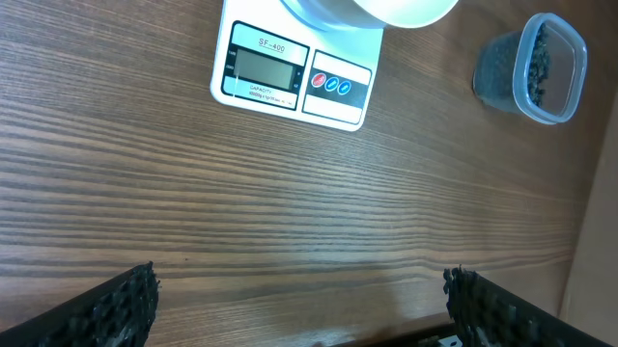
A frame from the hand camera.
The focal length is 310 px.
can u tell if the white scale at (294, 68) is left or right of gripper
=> left
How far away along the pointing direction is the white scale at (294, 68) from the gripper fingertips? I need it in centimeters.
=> approximately 20.5 cm
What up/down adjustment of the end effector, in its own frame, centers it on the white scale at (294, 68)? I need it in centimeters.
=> 3.6 cm up
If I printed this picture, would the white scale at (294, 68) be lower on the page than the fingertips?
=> no
